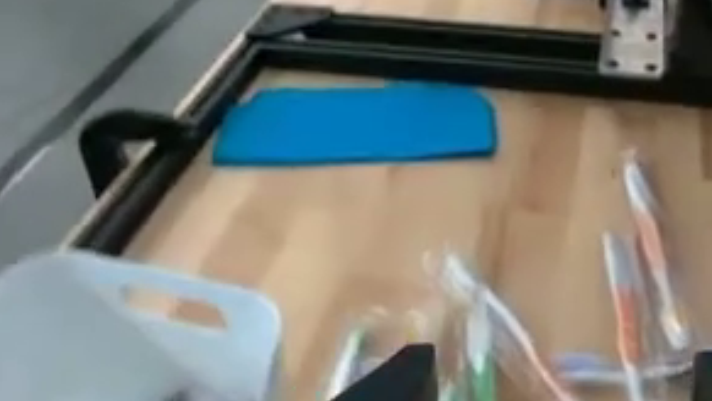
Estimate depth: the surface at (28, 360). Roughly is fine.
~15 inches.
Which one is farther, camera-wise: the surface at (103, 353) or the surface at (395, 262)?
The surface at (395, 262).
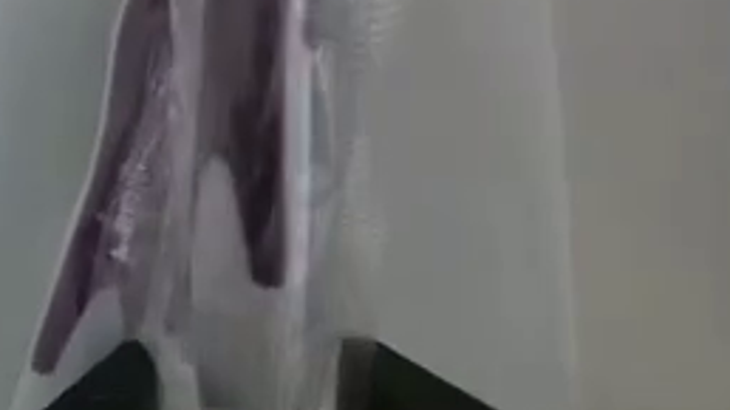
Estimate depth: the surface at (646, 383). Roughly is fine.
~5 inches.
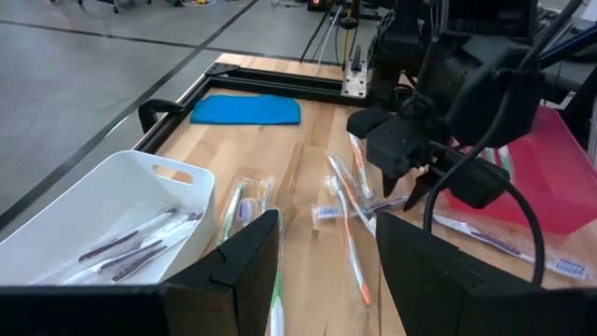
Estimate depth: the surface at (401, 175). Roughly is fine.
~12 inches.
